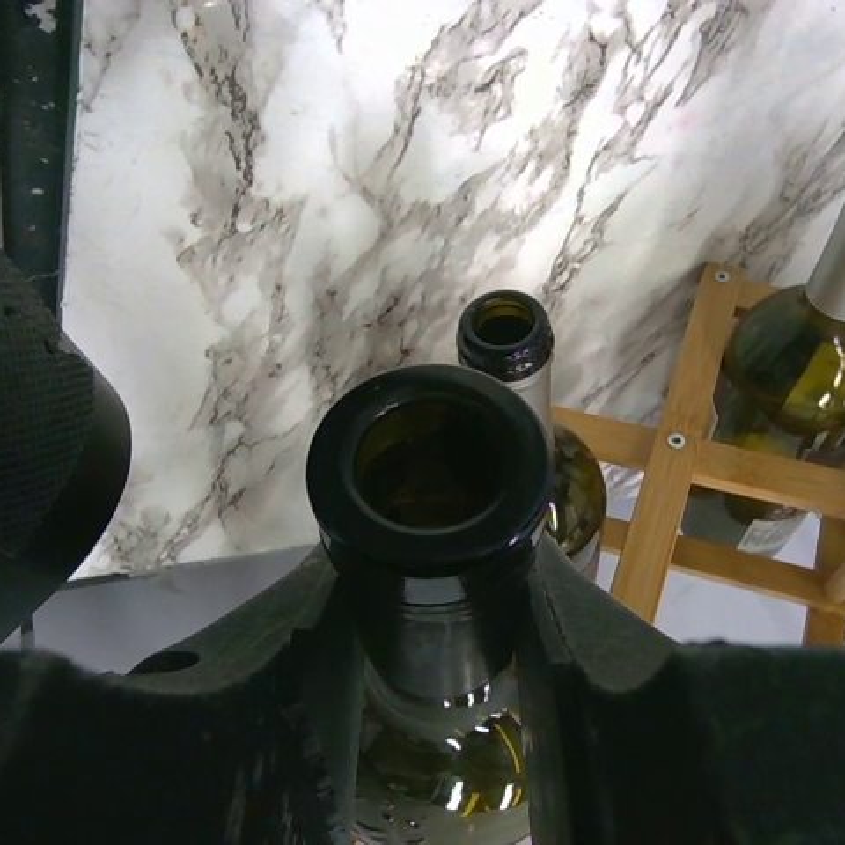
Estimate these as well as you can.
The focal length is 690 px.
Sorting detections by x ascending, would the wine bottle at pixel [810, 361] come before or after an object sitting exactly at the image centre?
Answer:
After.
Suppose the wine bottle at pixel [810, 361] stays put and the dark labelled bottle at pixel [430, 476] is blown away from it. Would the dark labelled bottle at pixel [430, 476] drift to the right in the photo?
Answer:
No.
If the dark labelled bottle at pixel [430, 476] and the wine bottle at pixel [810, 361] were lined up directly in front of the lens without changing how far each is from it, which would stay fully visible, the wine bottle at pixel [810, 361] or the dark labelled bottle at pixel [430, 476]?
Answer:
The dark labelled bottle.
